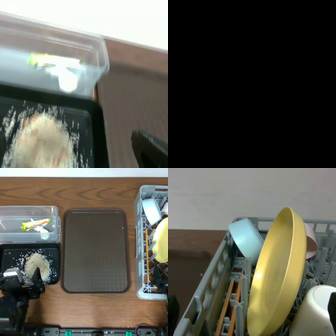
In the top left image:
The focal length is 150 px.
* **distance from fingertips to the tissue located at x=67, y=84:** 23.0 centimetres
